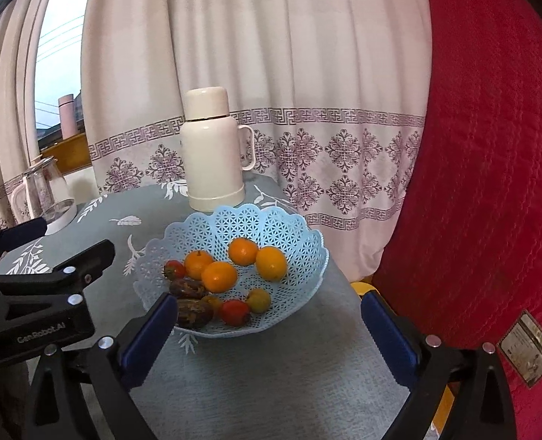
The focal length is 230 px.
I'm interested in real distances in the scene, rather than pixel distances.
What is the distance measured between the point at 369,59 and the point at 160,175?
0.810 m

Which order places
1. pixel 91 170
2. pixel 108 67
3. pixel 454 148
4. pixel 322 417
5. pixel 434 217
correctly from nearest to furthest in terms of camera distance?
1. pixel 322 417
2. pixel 108 67
3. pixel 91 170
4. pixel 454 148
5. pixel 434 217

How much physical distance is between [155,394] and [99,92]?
0.733 meters

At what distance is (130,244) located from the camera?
347 mm

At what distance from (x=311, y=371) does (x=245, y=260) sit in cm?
16.1

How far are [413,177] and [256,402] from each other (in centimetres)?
107.1

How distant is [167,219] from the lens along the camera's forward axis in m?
0.421

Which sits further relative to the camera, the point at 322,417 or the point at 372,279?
the point at 372,279

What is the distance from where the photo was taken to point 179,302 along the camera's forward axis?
0.605ft

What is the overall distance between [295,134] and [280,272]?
487 millimetres

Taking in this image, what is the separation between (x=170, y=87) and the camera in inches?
20.47

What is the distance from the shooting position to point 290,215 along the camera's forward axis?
30.4cm

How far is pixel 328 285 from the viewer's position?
259 mm

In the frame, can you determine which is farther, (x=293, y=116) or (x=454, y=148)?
(x=454, y=148)

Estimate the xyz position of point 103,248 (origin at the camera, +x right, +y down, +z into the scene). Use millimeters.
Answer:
(-107, 17, 118)

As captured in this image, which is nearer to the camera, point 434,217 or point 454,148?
point 454,148

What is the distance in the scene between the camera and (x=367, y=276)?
43.56 inches

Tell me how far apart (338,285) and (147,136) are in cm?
64.3

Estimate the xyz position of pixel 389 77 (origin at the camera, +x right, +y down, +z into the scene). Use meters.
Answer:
(0.441, -0.535, 0.645)

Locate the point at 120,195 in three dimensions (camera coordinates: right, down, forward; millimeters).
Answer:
(-429, -75, 552)

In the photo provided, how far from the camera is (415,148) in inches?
33.42

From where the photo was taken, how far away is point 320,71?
2.033ft

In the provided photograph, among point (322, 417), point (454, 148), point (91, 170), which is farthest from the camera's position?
point (454, 148)
